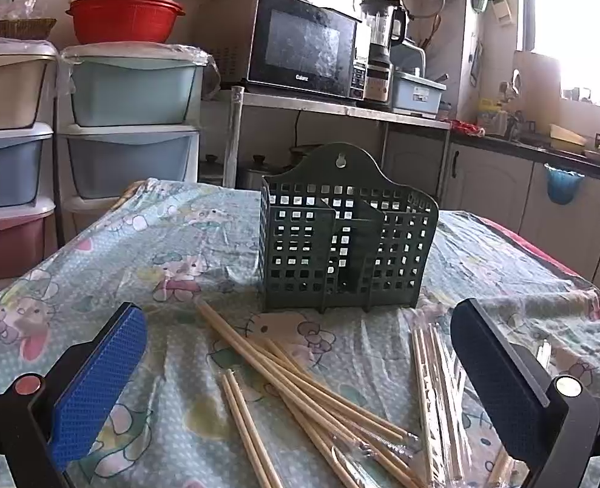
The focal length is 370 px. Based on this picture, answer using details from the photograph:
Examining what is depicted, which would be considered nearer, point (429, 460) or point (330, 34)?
point (429, 460)

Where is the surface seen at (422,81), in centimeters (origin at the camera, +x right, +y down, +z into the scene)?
(51.0, -65.6, 138.1)

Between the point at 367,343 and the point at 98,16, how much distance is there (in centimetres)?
80.9

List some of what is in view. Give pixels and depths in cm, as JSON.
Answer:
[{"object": "cartoon-print tablecloth", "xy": [148, 239], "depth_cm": 48.5}, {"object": "green holder", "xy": [346, 239], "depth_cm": 36.7}]

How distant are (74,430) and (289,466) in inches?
6.43

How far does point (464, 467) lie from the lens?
0.633 feet

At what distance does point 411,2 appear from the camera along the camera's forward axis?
165.9 cm

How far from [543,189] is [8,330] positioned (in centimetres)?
170.0

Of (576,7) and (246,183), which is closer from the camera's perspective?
(246,183)

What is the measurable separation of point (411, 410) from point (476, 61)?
2161mm

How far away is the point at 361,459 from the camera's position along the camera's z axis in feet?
0.663

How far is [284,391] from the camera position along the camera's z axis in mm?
251

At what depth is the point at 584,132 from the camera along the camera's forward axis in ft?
4.934

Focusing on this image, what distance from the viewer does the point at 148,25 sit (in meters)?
0.672

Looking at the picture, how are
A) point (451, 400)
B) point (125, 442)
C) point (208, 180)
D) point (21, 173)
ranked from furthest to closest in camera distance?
1. point (208, 180)
2. point (21, 173)
3. point (451, 400)
4. point (125, 442)

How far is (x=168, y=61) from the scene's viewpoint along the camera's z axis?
2.251 feet

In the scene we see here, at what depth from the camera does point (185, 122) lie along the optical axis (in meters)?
0.828

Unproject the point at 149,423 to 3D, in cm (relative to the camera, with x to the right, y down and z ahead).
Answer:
(-9.4, 11.6, 20.5)
